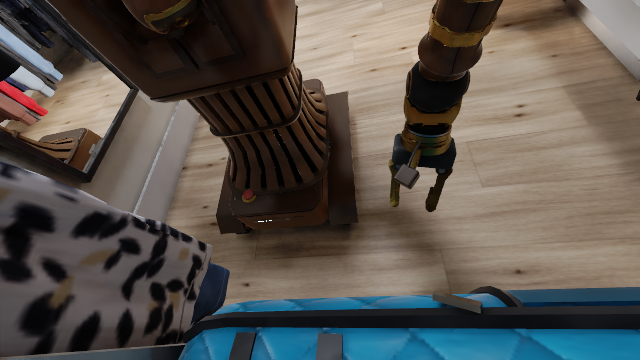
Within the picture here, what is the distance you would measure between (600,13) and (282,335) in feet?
3.018

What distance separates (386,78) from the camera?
113.3cm

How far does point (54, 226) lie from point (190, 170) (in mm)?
985

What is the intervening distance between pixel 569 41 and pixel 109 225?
1.516 m

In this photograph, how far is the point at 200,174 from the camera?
112.3cm

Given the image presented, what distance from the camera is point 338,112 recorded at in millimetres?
918

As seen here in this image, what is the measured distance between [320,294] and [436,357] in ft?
2.111

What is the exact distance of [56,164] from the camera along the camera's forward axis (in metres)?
0.694

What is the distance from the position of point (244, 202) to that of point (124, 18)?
481 mm

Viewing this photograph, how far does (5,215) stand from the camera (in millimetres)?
204

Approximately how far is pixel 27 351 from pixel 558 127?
1228 mm

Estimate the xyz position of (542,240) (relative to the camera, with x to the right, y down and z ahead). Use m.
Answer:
(0.602, 0.164, 0.684)

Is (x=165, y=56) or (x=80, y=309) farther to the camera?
(x=165, y=56)

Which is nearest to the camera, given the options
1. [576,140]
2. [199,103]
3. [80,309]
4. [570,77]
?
[80,309]

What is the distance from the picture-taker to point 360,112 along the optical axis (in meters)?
1.071

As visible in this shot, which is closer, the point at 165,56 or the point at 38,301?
the point at 38,301

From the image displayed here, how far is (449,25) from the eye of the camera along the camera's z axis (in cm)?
22.6

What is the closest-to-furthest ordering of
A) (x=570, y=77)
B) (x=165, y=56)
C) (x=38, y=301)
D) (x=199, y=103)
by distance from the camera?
(x=38, y=301)
(x=165, y=56)
(x=199, y=103)
(x=570, y=77)

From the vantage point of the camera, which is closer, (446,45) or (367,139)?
(446,45)

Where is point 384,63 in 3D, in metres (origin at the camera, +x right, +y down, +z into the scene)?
(0.303, -0.546, 1.185)

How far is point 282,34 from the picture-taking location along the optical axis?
442 millimetres

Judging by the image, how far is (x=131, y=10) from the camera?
355mm

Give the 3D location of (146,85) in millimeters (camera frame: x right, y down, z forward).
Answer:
(-349, -190, 509)
